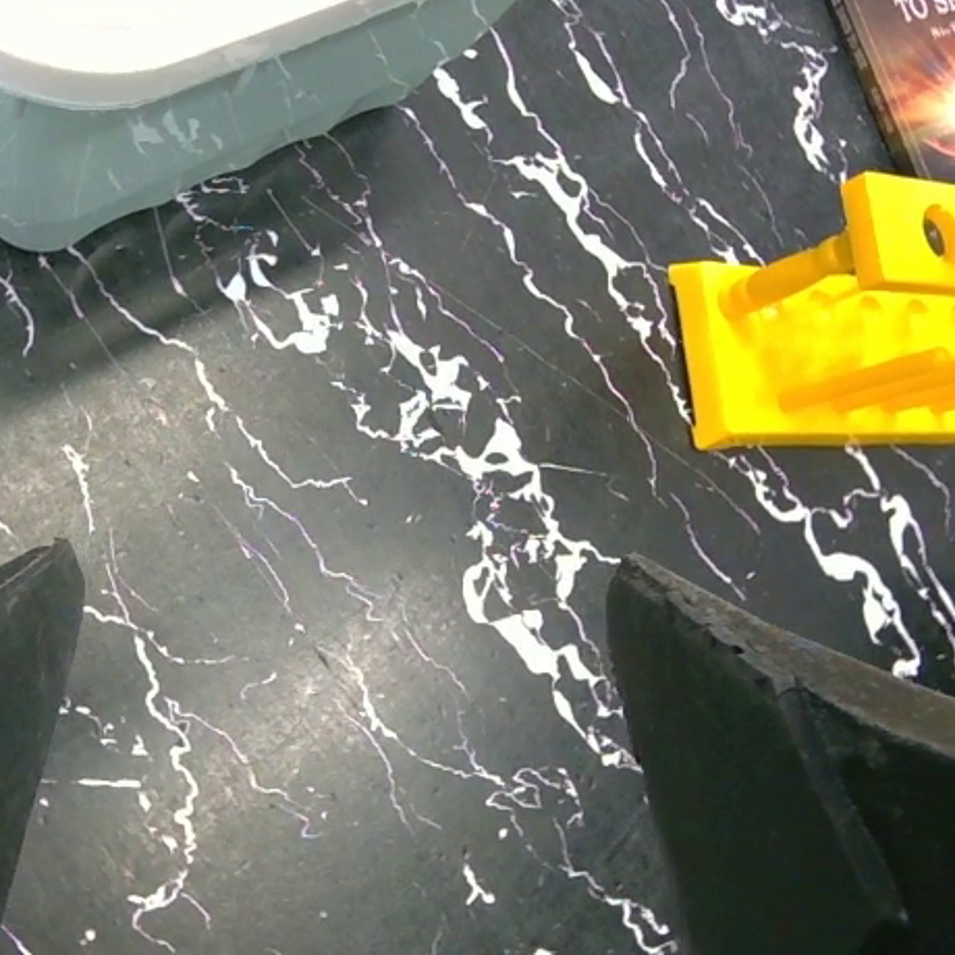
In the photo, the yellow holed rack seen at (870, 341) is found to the right of the gripper.
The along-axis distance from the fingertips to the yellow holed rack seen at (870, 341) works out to 187 mm.
